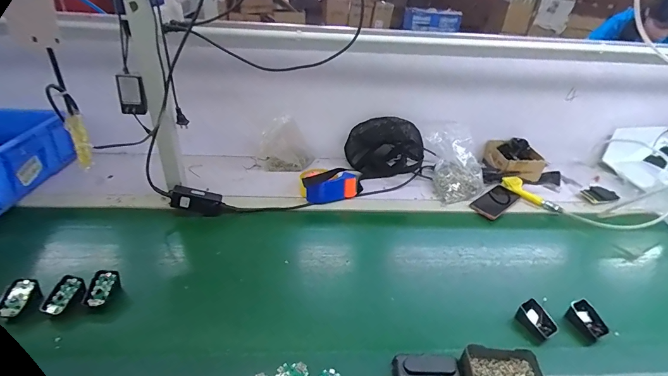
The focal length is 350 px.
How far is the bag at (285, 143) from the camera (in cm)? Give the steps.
Edges: (257, 156), (314, 157)
Physical size ≈ 17.3 cm
Size in pixels = √((314 − 257)² + (157 − 156)²) = 57 px
Distance from the camera = focal length × physical size ÷ size in pixels = 350 × 17.3 ÷ 57 = 106.2 cm
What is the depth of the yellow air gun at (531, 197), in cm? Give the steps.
Edges: (502, 177), (563, 212)
Physical size ≈ 20.3 cm
Size in pixels = √((563 − 502)² + (212 − 177)²) = 70 px
Distance from the camera = focal length × physical size ÷ size in pixels = 350 × 20.3 ÷ 70 = 101.5 cm
